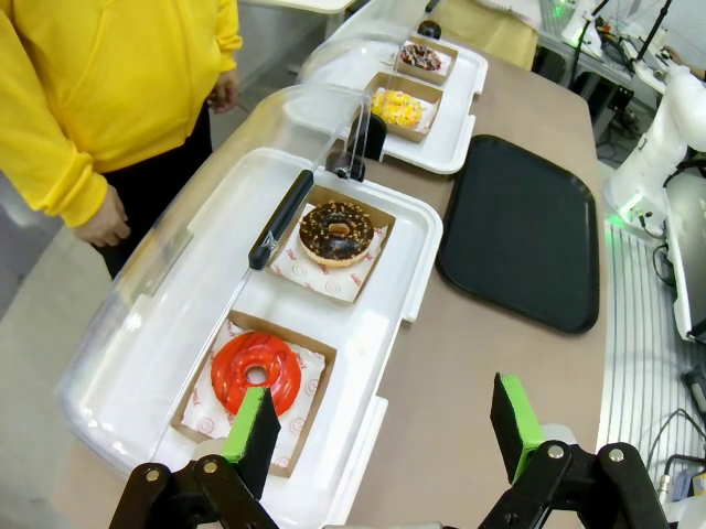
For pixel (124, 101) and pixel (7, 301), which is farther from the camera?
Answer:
Pixel (7, 301)
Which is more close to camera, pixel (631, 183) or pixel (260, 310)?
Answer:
Pixel (260, 310)
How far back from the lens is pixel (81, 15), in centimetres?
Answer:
31.6 centimetres
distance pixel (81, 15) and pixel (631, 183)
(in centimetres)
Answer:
107.8 centimetres
